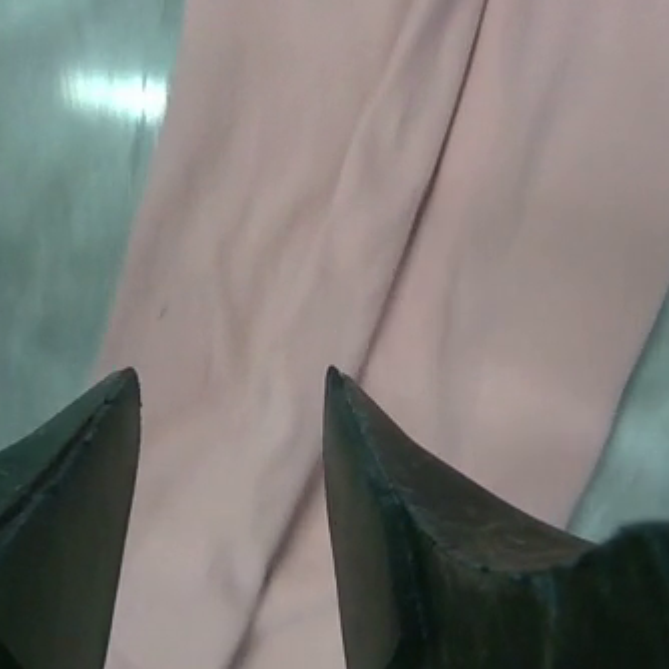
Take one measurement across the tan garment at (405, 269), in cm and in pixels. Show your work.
Real size ≈ 19.3 cm
Opposite edges: (144, 202), (646, 332)
Size in pixels = √((646 - 144)² + (332 - 202)²) = 519 px
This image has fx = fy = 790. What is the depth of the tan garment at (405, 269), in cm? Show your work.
Distance = focal length × real size / size in pixels = 790 × 19.3 / 519 = 29.4 cm
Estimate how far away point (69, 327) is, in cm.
33.5
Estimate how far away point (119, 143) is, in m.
0.324
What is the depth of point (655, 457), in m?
0.266
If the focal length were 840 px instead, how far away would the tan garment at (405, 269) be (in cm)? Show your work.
Distance = focal length × real size / size in pixels = 840 × 19.3 / 519 = 31.2 cm
